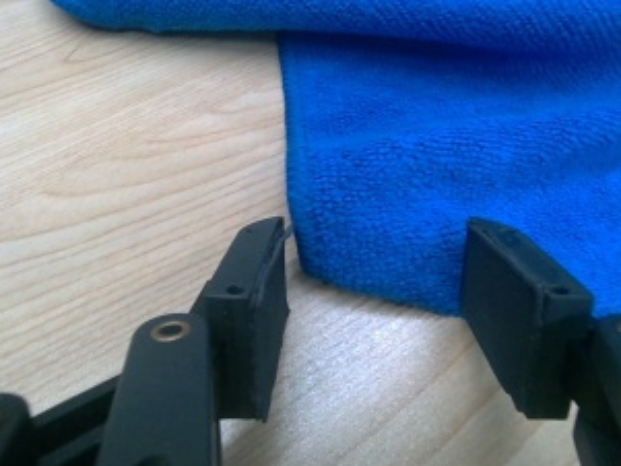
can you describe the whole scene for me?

a bright blue, fuzzy towel is lying on a light wood-grain surface, with part of it folded or bunched up at the back. two black gripper fingers reach in from the bottom of the view, on either side of the towel's near corner.

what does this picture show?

a black gripper with its fingers open near the corner of a blue towel on a pale wooden surface.

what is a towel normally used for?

drying or wiping things

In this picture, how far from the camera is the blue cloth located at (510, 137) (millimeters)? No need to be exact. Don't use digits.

one hundred eight millimetres

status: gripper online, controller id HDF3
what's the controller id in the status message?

HDF3

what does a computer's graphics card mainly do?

renders images for the display

